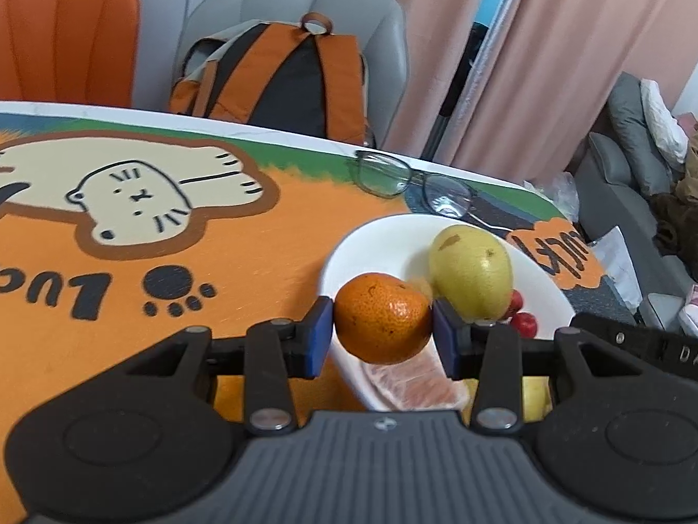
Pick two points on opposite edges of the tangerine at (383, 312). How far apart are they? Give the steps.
Real size: about 3.4 cm
Edge pixels: (383, 273), (383, 364)
Apparent size = 364 - 273 = 91 px
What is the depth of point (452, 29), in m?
1.402
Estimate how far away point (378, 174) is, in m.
0.416
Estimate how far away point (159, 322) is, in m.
0.211
